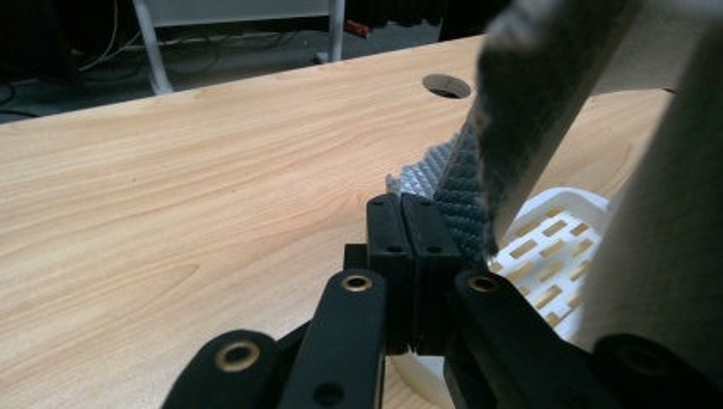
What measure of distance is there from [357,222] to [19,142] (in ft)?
0.741

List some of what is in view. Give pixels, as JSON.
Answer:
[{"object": "cloth", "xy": [527, 94]}]

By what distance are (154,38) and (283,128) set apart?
4.099ft

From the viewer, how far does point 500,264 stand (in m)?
0.200

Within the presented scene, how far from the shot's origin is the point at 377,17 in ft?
6.813

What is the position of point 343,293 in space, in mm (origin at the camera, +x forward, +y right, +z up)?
(68, -3, -16)

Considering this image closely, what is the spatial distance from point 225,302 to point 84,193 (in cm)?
11.7

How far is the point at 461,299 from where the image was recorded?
0.223 feet

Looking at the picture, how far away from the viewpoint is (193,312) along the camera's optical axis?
0.174 m

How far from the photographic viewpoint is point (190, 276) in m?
0.187

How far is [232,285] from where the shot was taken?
18.6 cm

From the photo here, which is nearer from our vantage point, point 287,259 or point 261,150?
point 287,259

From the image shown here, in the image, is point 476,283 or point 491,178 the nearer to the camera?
point 476,283

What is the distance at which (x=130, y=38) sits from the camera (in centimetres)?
144.4

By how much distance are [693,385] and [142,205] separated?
24.0 cm

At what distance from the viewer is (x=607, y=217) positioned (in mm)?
220

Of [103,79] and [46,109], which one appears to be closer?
[46,109]

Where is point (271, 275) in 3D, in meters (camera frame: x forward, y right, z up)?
(0.193, -0.047, -0.037)
